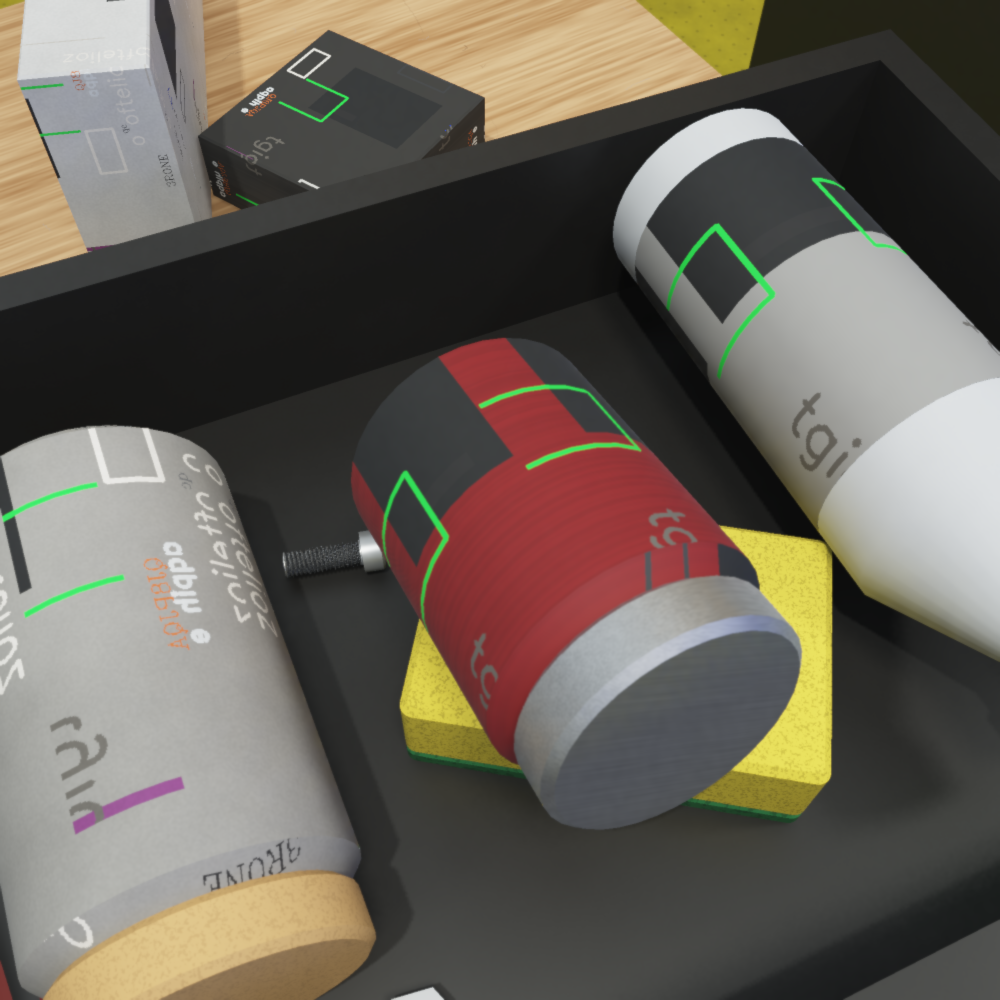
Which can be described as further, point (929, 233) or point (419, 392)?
point (929, 233)

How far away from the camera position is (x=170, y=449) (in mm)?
278

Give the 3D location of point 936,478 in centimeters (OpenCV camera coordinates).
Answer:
(10.4, -0.5, 26.2)

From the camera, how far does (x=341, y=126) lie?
40.7 centimetres

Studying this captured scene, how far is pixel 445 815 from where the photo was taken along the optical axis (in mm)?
296

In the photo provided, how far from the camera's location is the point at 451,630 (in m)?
0.226

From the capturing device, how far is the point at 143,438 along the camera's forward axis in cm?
27.5

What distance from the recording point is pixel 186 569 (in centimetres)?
25.5

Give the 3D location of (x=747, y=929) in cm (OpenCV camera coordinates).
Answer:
(6.3, 10.9, 28.1)

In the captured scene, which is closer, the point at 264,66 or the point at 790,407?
the point at 790,407

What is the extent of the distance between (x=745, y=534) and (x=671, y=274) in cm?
8.2

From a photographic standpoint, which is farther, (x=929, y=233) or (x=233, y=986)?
(x=929, y=233)

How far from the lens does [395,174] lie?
1.071 ft

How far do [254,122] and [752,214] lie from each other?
198 mm

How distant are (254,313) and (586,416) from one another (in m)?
0.138

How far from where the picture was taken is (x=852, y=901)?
0.285 metres

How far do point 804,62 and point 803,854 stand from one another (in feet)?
0.807
